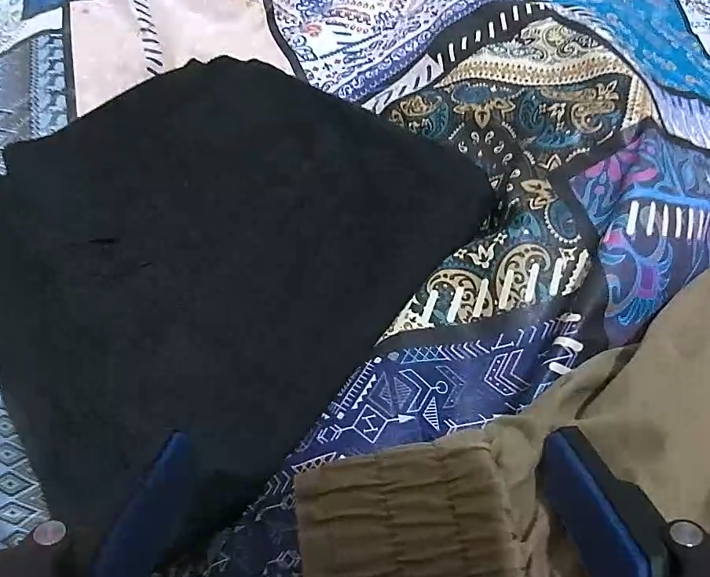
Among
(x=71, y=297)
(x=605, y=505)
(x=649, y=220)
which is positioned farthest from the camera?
(x=71, y=297)

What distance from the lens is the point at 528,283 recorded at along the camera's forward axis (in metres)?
0.17

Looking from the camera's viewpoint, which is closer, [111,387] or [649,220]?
[649,220]

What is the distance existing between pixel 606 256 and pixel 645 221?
25 millimetres

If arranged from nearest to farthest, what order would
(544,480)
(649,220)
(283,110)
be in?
(544,480) < (649,220) < (283,110)

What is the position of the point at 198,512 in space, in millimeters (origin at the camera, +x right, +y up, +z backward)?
(-63, -88, -169)

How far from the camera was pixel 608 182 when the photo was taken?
6.54 inches

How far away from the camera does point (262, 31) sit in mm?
336

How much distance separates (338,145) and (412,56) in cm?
9.7

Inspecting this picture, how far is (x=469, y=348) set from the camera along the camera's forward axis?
0.544 ft

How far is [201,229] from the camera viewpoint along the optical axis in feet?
0.77

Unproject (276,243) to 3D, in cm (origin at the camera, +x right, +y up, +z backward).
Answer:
(-3.7, 2.2, -22.9)

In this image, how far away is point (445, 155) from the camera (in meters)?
0.22

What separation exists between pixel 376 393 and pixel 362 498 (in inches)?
2.53

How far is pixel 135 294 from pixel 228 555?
5.03 inches

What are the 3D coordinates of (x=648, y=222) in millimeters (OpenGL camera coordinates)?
(106, 25, -152)

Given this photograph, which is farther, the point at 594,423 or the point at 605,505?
the point at 594,423

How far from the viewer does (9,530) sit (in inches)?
6.07

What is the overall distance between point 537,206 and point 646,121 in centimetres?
6.5

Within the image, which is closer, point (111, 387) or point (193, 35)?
point (111, 387)

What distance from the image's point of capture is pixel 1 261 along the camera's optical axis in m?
0.22

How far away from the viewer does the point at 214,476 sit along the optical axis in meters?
0.18

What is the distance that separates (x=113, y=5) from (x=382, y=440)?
14.61 inches
